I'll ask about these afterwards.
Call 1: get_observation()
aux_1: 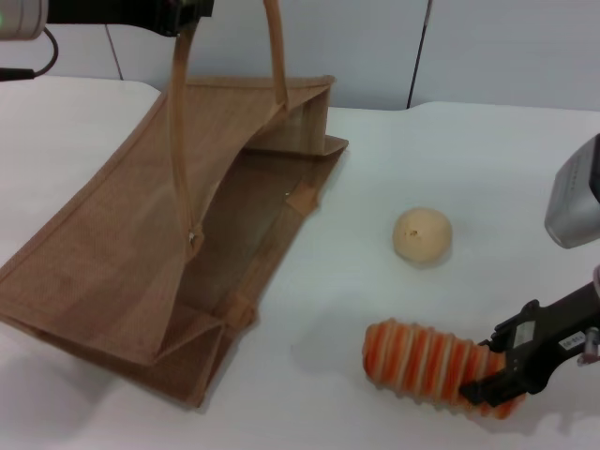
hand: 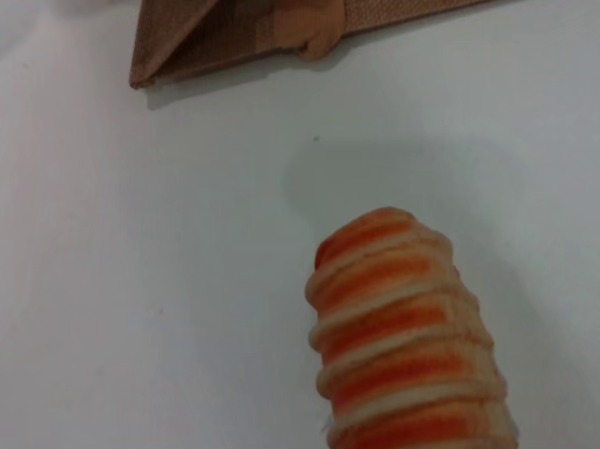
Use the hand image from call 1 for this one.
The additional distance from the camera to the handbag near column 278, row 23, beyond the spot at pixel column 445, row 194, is 5.3 centimetres.
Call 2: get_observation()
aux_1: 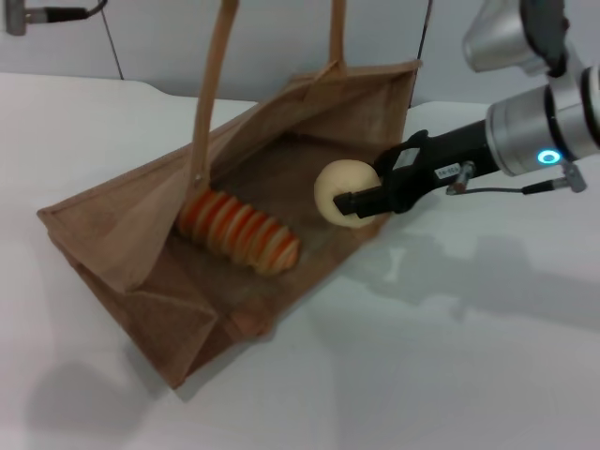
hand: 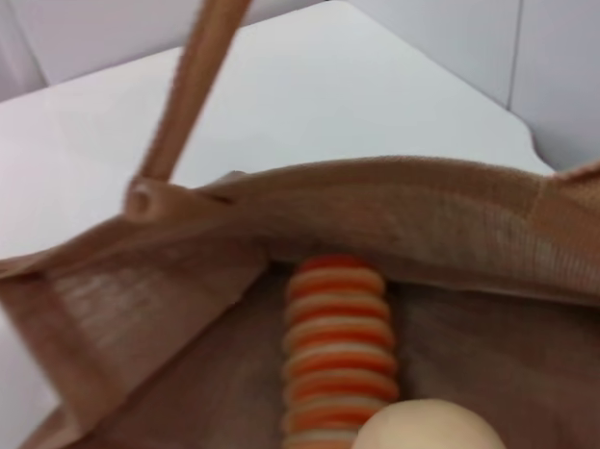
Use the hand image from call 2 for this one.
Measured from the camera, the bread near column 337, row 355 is 29.4 centimetres away.
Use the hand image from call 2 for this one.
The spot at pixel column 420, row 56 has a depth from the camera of 62.6 centimetres.
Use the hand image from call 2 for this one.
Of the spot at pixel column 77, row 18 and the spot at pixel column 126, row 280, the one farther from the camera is the spot at pixel column 77, row 18.
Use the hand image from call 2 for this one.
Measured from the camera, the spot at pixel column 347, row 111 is 56.9 centimetres away.
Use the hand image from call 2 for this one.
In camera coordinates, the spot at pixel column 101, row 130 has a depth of 61.4 centimetres.
